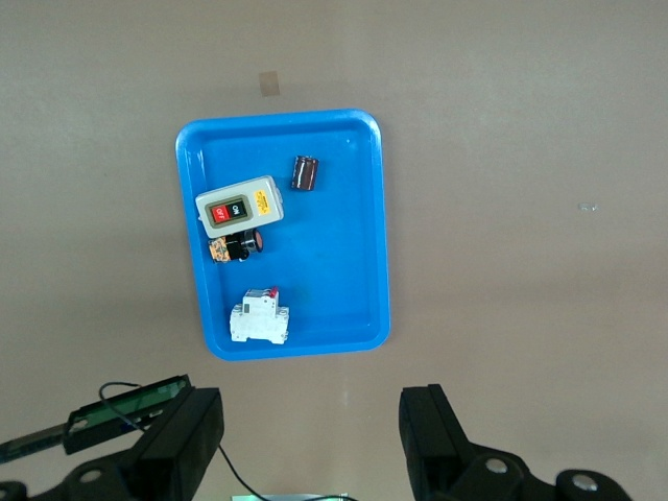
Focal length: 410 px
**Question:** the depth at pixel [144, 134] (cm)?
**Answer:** Looks like 53.4 cm.

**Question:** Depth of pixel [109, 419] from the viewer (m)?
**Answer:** The depth is 0.381 m.

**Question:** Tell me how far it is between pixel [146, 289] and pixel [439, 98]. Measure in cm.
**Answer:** Just about 48.9 cm.

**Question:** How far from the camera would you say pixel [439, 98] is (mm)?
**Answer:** Its depth is about 537 mm.

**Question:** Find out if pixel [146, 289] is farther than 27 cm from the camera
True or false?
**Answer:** true

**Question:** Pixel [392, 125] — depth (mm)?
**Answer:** About 543 mm from the camera.

